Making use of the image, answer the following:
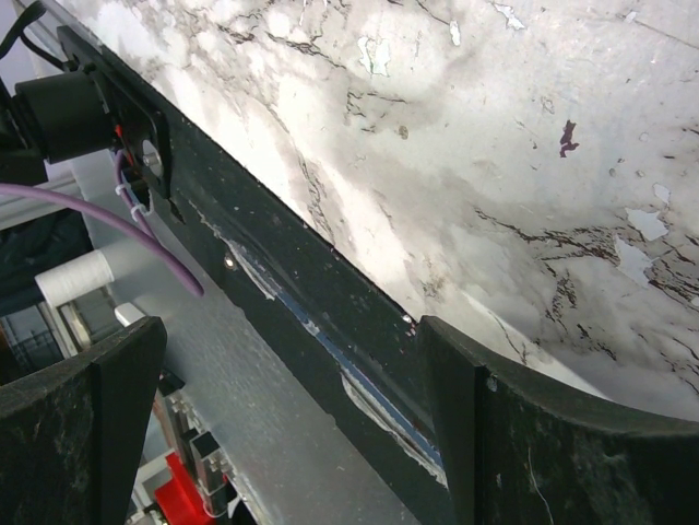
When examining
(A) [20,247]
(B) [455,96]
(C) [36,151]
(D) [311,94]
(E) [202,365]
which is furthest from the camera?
(A) [20,247]

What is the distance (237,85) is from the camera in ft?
0.730

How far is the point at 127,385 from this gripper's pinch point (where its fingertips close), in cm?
5.1

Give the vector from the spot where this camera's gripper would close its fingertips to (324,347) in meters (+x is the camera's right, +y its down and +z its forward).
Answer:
(0.006, 0.027, 0.109)

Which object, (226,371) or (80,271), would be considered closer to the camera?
(226,371)

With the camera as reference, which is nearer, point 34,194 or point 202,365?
point 34,194

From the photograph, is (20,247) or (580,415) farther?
(20,247)

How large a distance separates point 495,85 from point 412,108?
0.098 feet

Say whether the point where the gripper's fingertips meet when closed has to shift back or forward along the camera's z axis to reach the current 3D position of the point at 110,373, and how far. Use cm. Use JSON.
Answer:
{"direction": "back", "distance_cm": 4.5}

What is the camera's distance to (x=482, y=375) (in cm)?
10.0

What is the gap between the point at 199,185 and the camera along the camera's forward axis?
31.3 cm

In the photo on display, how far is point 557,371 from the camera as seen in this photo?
0.150 meters

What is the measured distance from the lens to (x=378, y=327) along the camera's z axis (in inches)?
8.57

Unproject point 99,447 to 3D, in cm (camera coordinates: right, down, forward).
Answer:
(-5.4, 4.0, 9.7)

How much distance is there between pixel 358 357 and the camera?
240 mm

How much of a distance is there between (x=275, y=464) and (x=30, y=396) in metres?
0.406

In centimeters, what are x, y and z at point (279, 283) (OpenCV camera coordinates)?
(-4.2, 1.3, 27.8)

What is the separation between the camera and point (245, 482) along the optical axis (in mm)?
603

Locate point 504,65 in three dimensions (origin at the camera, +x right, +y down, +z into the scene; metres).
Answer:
(0.039, -0.050, 0.123)

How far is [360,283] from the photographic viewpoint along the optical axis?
0.213 m

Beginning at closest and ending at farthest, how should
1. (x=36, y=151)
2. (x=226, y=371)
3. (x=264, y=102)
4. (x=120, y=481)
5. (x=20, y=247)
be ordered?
(x=120, y=481) → (x=264, y=102) → (x=36, y=151) → (x=226, y=371) → (x=20, y=247)

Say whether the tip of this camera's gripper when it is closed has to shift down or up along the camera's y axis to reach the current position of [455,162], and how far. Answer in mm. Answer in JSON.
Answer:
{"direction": "up", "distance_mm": 49}

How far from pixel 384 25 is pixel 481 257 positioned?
7.7 centimetres

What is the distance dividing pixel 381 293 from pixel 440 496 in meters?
0.105

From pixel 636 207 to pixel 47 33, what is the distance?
0.537 metres

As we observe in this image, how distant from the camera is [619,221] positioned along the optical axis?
0.385 feet

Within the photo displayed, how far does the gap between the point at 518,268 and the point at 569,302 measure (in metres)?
0.017
